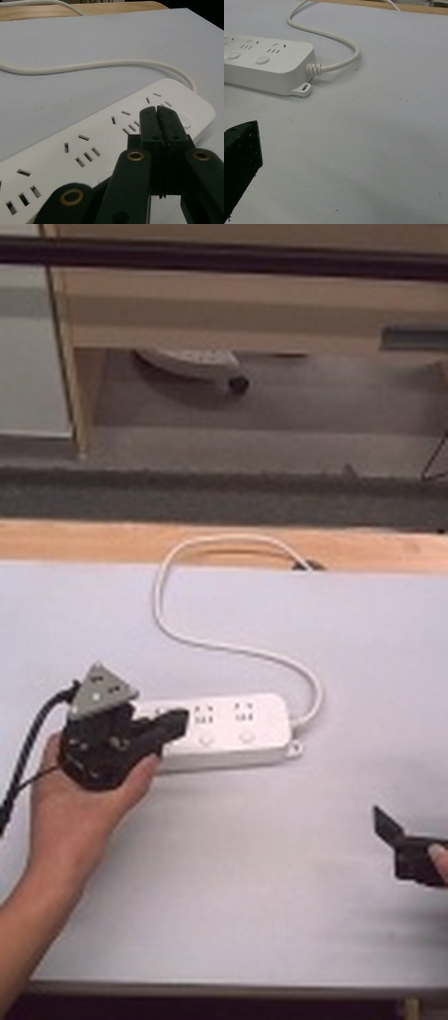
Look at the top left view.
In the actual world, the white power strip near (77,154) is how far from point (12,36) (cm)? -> 21.8 cm
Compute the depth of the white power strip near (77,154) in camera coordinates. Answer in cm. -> 13.6 cm
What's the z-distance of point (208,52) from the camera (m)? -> 0.338 m
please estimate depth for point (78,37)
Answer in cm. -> 30.2 cm
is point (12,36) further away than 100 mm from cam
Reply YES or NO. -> YES
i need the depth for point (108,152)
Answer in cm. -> 14.1 cm
